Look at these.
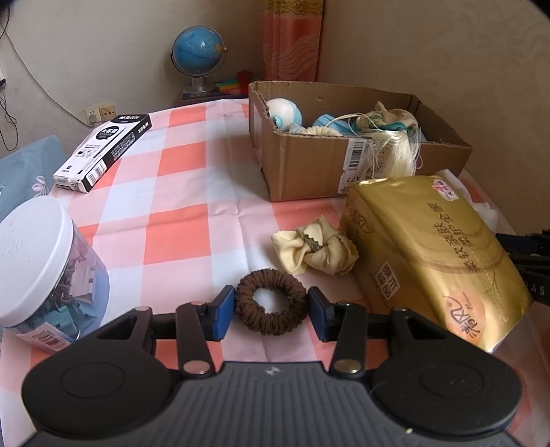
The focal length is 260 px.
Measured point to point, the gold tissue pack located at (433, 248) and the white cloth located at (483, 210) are 0.127 m apart.
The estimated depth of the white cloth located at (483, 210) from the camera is 0.180 m.
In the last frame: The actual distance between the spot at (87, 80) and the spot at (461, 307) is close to 1.396 m.
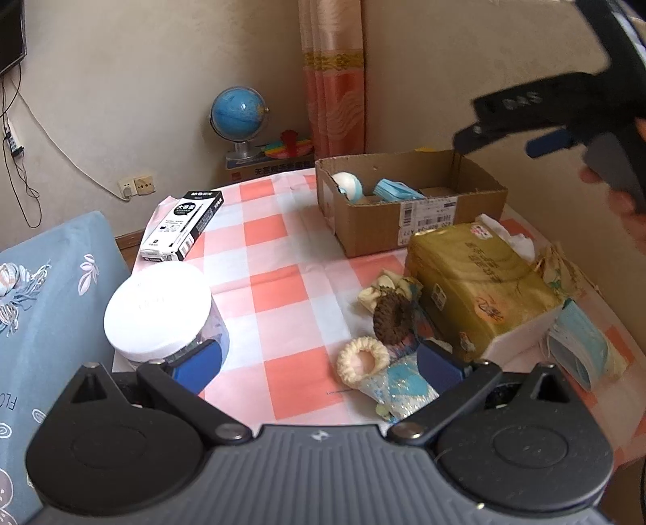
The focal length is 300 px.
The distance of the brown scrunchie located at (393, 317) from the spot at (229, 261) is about 0.207 m.
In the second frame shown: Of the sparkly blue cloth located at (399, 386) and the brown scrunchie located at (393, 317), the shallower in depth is the sparkly blue cloth.
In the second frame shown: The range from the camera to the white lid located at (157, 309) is 0.209 m.
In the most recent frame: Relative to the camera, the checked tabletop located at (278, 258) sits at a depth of 0.350 m.
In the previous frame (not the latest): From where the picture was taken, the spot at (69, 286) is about 0.117 m away.
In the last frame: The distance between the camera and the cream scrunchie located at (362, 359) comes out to 0.241 m.
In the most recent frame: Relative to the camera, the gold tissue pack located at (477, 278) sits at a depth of 0.222 m.
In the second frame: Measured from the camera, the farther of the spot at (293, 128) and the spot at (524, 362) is the spot at (293, 128).
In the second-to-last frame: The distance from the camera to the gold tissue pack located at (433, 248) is 0.122 m.
